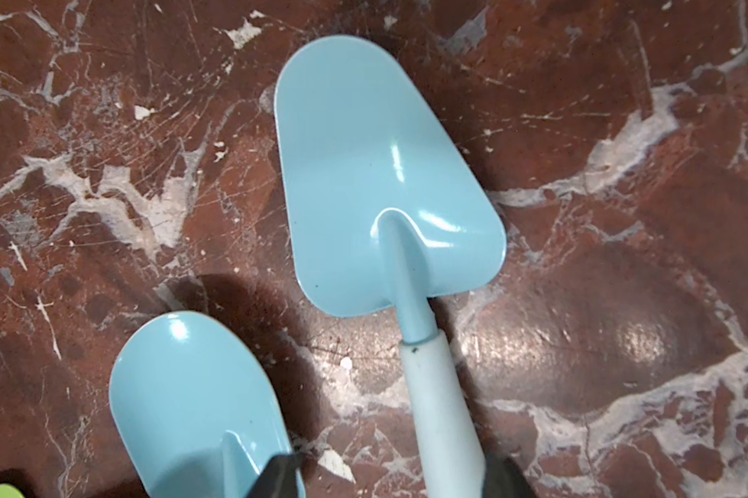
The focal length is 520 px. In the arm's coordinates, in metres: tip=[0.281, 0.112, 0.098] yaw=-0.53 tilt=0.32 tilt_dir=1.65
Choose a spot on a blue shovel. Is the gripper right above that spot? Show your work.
Blue shovel: at (383, 164)
Going straight down, the gripper lands at: (440, 284)
Error right in the picture: about -0.019 m
Error up in the picture: about 0.040 m
Picture right, in the arm's axes = (cos(yaw), sin(yaw)) = (cos(-0.53), sin(-0.53)) = (0.863, -0.506)
Picture up, in the arm's axes = (-sin(yaw), cos(yaw)) = (0.506, 0.863)
Move = error right * picture right + error up * picture up = -0.019 * (0.863, -0.506) + 0.040 * (0.506, 0.863) = (0.004, 0.044) m
Goal = tip + move = (0.281, 0.112) + (0.004, 0.044) = (0.285, 0.156) m
Length of the move = sqrt(0.004^2 + 0.044^2) = 0.044 m
Lined up (within 0.02 m)? 0.044 >= 0.02, so no
